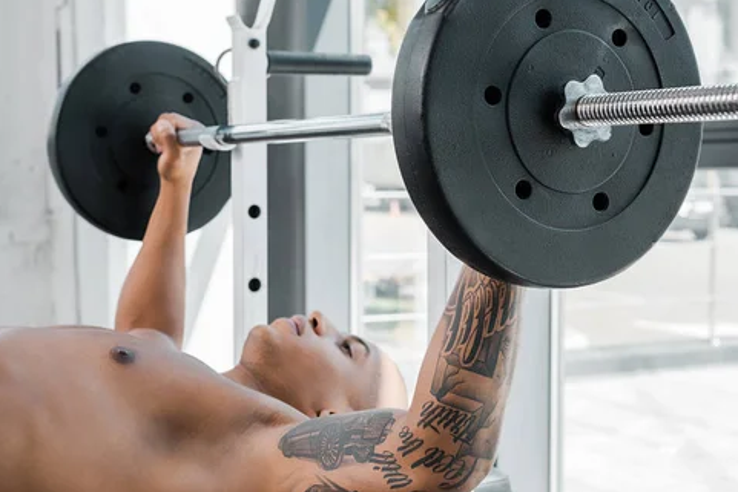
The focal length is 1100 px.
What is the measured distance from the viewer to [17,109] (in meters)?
3.08

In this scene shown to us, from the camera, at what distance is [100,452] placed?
1345 mm

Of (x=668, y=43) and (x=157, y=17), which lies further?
(x=157, y=17)

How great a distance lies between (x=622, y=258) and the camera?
1028 mm

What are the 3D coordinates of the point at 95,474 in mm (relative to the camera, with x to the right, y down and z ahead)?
(-326, 273, 1328)

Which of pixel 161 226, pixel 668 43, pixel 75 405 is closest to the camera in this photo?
pixel 668 43

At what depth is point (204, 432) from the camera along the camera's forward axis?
1399 millimetres

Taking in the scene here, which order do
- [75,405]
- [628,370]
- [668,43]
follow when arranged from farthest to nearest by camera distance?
[628,370] → [75,405] → [668,43]

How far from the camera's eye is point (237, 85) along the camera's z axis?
2.01 metres

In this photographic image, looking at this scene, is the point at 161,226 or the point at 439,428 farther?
the point at 161,226

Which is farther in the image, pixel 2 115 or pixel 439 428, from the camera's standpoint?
pixel 2 115

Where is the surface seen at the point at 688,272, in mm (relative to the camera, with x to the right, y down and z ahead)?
(707, 58, 2428)

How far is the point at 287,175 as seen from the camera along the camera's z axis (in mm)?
2758

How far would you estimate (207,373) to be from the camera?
4.96 feet

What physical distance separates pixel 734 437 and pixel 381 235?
102 cm

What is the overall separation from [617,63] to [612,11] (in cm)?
5

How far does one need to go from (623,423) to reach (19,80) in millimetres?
1867

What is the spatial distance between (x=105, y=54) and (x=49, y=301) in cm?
115

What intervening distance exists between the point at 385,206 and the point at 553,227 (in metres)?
1.89

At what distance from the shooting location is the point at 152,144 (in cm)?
221

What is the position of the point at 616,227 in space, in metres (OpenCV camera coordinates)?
(0.23, -0.02, 1.03)

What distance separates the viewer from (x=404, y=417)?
3.97 feet

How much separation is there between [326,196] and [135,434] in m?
1.45
